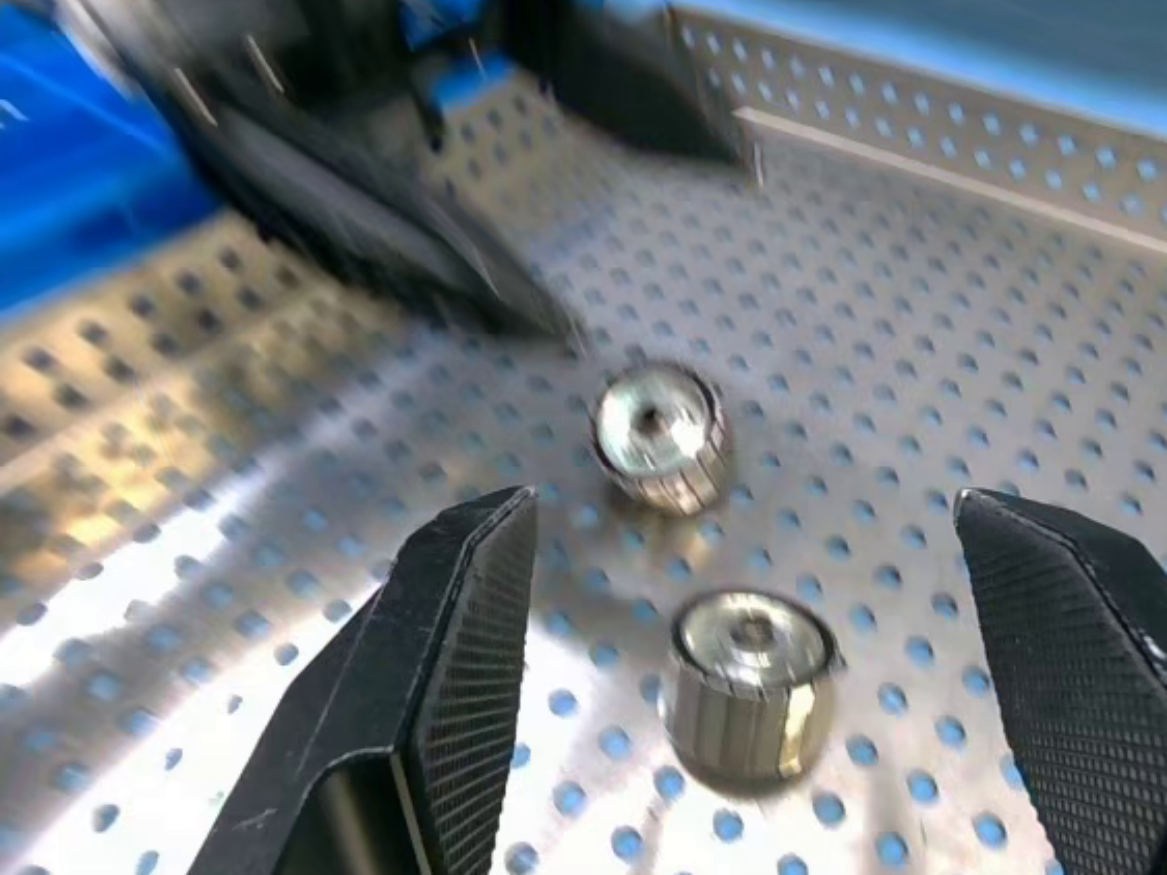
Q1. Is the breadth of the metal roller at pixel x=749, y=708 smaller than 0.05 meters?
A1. yes

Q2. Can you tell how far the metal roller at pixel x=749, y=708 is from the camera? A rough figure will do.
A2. 0.17 meters

